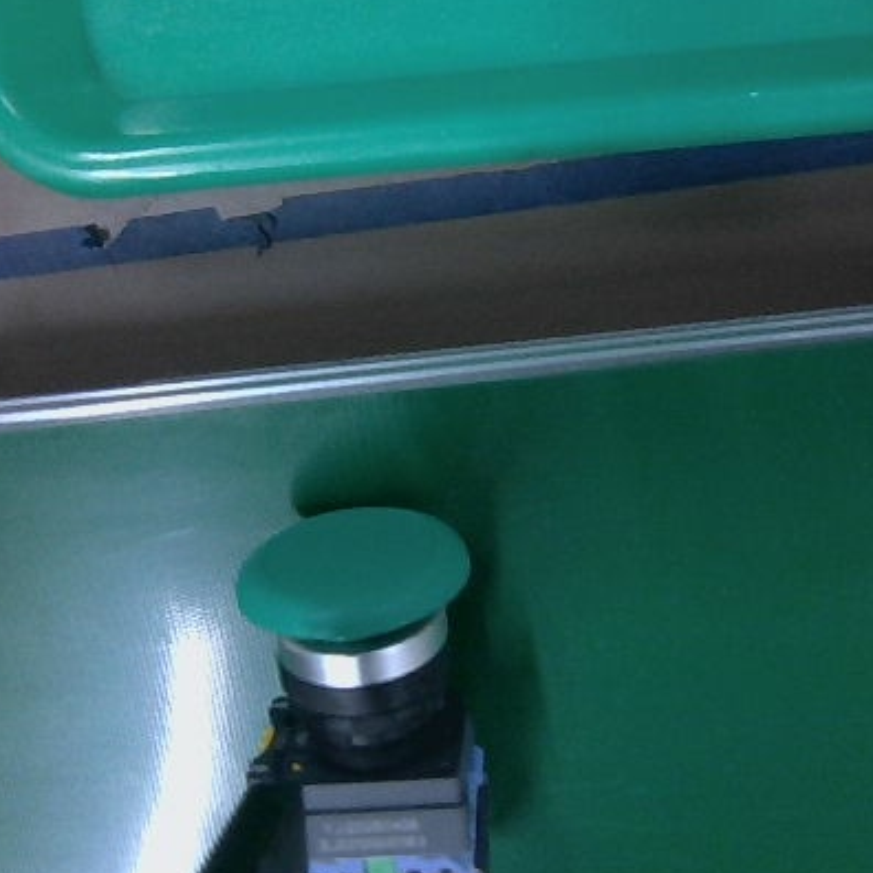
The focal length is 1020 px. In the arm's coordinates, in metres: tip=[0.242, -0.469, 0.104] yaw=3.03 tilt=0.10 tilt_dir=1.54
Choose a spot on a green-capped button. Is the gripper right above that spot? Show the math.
Green-capped button: pixel (345, 576)
Spot straight below the gripper: (595, 693)
Offset right in the image ≈ -0.044 m
Offset up in the image ≈ 0.030 m
Image right, in the arm's axes = (cos(yaw), sin(yaw)) = (cos(3.03), sin(3.03)) = (-0.994, 0.111)
Image up, in the arm's axes = (-sin(yaw), cos(yaw)) = (-0.111, -0.994)
Move = offset right × image right + offset up × image up = -0.044 × (-0.994, 0.111) + 0.030 × (-0.111, -0.994) = (0.040, -0.035) m
Target = tip + move = (0.242, -0.469) + (0.040, -0.035) = (0.282, -0.504) m
Length of the move = √(0.040² + (-0.035)²) = 0.053 m
Lined up (within 0.02 m)? 0.053 ≥ 0.02, so no
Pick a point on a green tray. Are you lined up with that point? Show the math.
Green tray: pixel (173, 42)
Spot straight below the gripper: (595, 693)
Offset right in the image ≈ -0.090 m
Offset up in the image ≈ 0.132 m
Image right, in the arm's axes = (cos(yaw), sin(yaw)) = (cos(3.03), sin(3.03)) = (-0.994, 0.111)
Image up, in the arm's axes = (-sin(yaw), cos(yaw)) = (-0.111, -0.994)
Move = offset right × image right + offset up × image up = -0.090 × (-0.994, 0.111) + 0.132 × (-0.111, -0.994) = (0.075, -0.141) m
Target = tip + move = (0.242, -0.469) + (0.075, -0.141) = (0.317, -0.610) m
Length of the move = √(0.075² + (-0.141)²) = 0.160 m
Lined up (within 0.02 m)? 0.160 ≥ 0.02, so no
